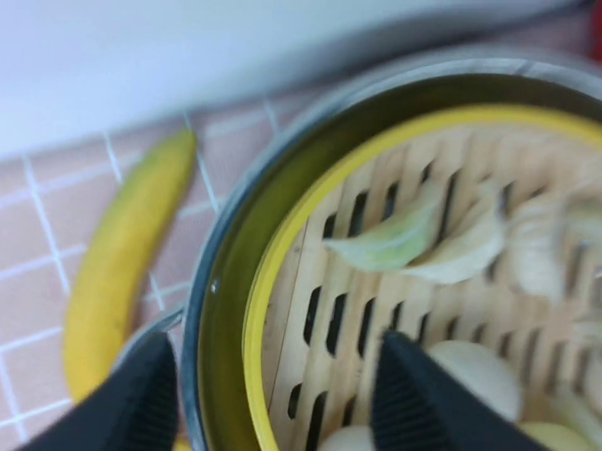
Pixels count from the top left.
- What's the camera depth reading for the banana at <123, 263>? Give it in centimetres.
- Estimated at 27.6 cm.
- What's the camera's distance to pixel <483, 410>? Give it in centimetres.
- The camera is 8.6 cm from pixel <483, 410>.
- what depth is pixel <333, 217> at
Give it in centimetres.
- Looks like 26.6 cm.
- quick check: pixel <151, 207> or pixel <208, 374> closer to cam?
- That would be pixel <208, 374>.
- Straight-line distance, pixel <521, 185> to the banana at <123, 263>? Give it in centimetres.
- Somewhere around 19.5 cm.
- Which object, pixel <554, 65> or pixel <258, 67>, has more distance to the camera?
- It would be pixel <258, 67>.
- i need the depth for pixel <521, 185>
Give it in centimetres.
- Pixel <521, 185> sits about 27.6 cm away.
